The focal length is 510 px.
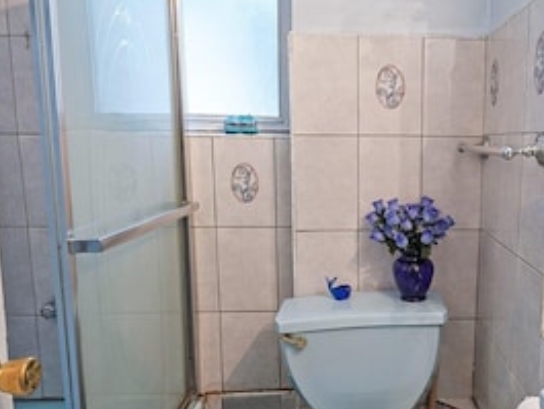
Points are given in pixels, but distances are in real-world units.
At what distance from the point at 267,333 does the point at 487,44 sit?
46.9 inches

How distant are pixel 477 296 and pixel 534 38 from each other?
840 mm

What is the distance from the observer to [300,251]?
63.4 inches

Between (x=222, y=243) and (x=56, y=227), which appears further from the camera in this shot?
(x=222, y=243)

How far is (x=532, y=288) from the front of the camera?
1.02 meters

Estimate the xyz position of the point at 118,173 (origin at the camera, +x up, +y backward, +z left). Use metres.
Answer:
(0.07, -1.40, 0.35)

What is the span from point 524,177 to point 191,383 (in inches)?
52.1

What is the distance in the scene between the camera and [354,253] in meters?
1.59

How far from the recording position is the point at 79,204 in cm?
123

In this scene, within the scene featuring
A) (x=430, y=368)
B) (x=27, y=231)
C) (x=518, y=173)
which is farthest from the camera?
(x=27, y=231)

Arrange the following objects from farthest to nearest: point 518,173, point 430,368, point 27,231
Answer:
point 27,231, point 430,368, point 518,173

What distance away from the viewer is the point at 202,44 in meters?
1.92

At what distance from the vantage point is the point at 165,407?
5.45ft

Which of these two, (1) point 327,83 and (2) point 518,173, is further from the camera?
(1) point 327,83

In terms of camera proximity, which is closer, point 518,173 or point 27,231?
point 518,173

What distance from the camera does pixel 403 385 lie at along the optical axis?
1397mm

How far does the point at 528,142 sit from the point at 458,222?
1.69 ft

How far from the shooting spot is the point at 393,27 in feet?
4.95

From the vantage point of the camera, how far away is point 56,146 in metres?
1.16

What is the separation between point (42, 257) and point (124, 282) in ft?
1.38

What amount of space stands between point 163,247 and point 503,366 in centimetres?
105

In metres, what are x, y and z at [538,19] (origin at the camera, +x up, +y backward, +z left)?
(0.40, -1.02, -0.57)

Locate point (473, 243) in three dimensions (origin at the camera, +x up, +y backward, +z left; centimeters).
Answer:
(-12, -153, -64)
